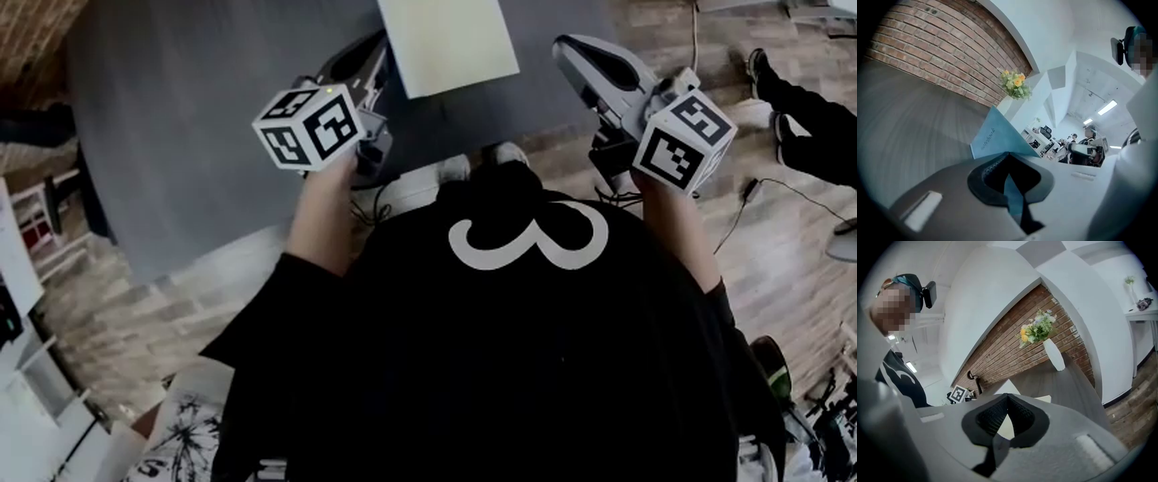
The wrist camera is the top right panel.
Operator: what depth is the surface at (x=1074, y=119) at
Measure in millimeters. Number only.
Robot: 3536
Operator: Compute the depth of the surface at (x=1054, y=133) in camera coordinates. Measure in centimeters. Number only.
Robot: 413.1
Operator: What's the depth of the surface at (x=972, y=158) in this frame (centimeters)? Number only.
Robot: 16.4
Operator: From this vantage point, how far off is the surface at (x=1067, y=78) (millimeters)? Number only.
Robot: 676
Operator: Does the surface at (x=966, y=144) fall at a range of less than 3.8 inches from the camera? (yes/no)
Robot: No
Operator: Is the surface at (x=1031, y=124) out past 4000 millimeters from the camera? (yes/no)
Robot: No
